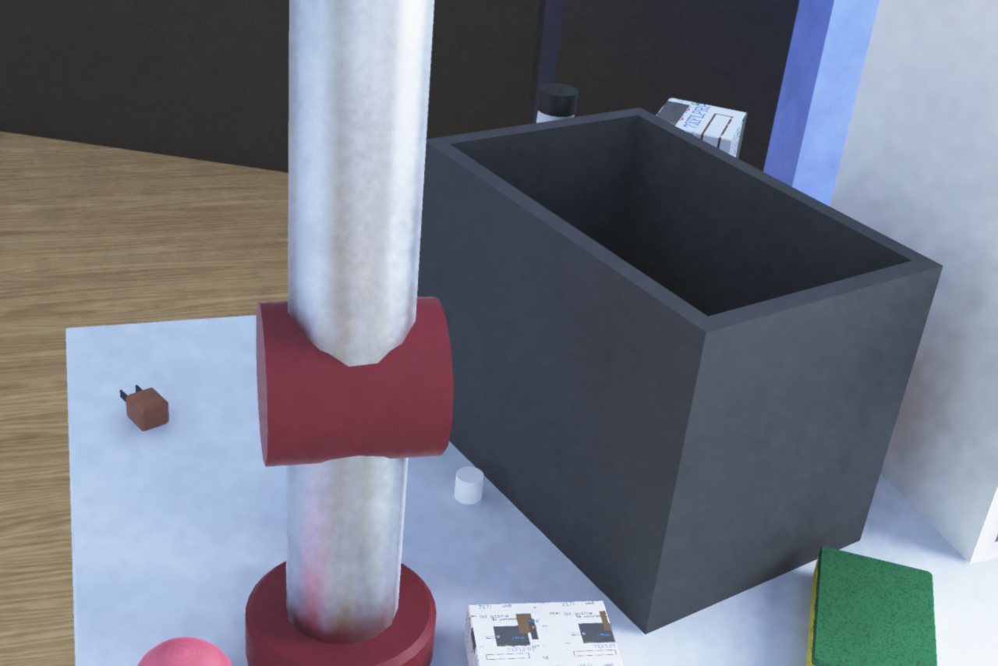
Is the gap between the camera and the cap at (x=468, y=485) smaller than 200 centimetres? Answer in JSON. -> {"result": true}
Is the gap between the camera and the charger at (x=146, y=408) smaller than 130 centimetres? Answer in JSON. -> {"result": true}
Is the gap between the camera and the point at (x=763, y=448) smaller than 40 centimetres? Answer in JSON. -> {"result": false}
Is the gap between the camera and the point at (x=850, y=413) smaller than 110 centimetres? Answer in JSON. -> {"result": true}
